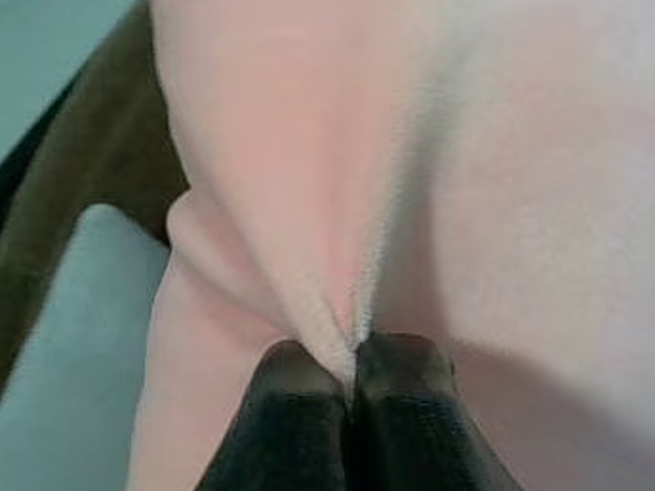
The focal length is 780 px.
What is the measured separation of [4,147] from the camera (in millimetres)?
570

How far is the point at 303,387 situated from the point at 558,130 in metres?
0.055

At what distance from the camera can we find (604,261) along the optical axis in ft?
0.350

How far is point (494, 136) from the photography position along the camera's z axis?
0.359 ft

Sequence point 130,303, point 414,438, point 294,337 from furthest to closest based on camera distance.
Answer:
point 130,303, point 294,337, point 414,438

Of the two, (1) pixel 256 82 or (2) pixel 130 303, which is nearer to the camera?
(1) pixel 256 82

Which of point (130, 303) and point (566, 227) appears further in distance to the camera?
point (130, 303)

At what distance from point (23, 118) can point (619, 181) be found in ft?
1.775

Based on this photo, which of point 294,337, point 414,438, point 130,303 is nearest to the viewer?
point 414,438

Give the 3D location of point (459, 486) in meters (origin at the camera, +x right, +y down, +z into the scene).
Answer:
(0.011, 0.020, 0.064)

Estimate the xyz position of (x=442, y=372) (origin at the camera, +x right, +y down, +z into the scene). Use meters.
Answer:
(0.012, 0.014, 0.083)

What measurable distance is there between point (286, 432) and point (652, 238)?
0.205 ft

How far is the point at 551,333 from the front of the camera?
0.105 metres

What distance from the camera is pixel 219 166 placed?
0.114 m

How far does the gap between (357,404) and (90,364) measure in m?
0.290

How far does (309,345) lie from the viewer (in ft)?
0.290

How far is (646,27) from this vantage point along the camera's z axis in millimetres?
114

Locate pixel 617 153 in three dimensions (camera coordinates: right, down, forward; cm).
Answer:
(4.0, -1.2, 11.0)

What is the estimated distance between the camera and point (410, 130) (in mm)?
106

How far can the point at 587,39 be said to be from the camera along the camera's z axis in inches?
4.45

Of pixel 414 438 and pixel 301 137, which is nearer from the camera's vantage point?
pixel 414 438
